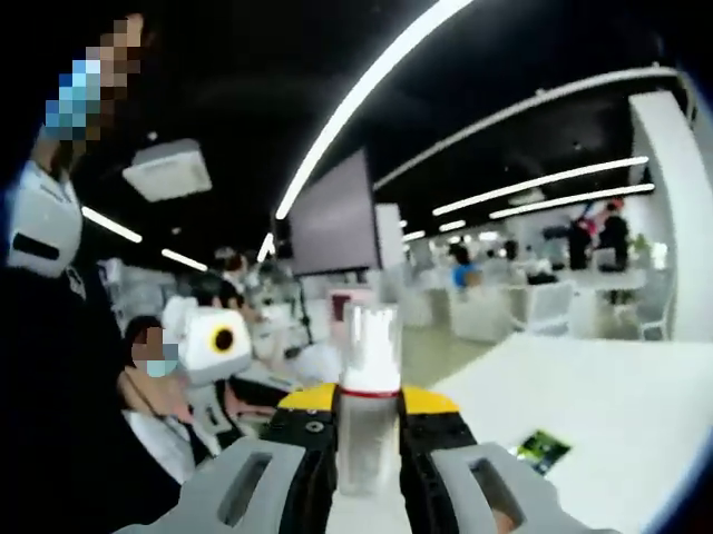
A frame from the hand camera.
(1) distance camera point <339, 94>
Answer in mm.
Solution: 1757 mm
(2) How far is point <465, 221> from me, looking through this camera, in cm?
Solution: 488.3 cm
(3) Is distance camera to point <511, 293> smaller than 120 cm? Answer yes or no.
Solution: no
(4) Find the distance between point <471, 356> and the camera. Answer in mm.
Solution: 2477 mm
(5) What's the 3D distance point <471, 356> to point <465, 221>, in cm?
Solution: 336.8 cm
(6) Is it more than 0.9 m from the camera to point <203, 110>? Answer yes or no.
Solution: yes
